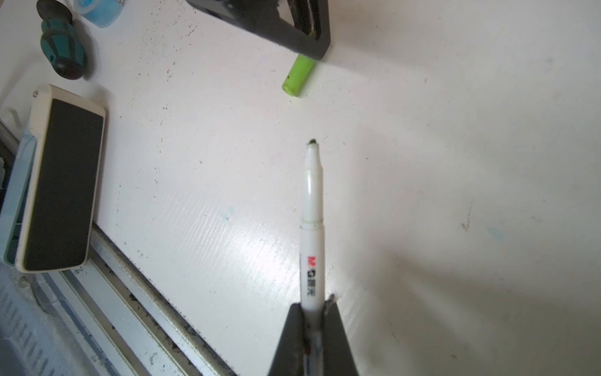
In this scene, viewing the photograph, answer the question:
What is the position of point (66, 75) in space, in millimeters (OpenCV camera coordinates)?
(-240, -108, 246)

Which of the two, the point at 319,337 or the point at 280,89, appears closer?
the point at 319,337

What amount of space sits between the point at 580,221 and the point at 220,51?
0.268m

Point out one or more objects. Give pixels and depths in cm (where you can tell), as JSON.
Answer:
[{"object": "white pen", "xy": [311, 206]}, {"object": "cap", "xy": [297, 77], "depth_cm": 16.2}, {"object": "green-and-black screwdriver", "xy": [60, 50], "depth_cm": 23.9}, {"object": "blue tape roll", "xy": [97, 4], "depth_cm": 24.9}]

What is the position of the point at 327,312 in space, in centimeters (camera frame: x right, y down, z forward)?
(1.0, 4.3, 8.4)

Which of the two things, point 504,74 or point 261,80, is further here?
point 261,80

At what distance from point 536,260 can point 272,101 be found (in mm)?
187

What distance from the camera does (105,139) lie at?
0.238 m

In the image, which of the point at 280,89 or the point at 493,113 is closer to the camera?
the point at 493,113

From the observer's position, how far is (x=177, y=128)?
0.681ft

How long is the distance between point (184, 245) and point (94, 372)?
4.64 inches

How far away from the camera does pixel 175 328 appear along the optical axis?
176 millimetres

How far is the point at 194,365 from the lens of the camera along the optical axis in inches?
6.80

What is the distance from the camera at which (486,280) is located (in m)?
0.117

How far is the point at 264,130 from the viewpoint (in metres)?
0.177

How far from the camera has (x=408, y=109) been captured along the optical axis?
0.468 feet

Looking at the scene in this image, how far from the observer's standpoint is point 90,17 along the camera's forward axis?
0.848ft

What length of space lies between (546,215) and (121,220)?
12.13 inches
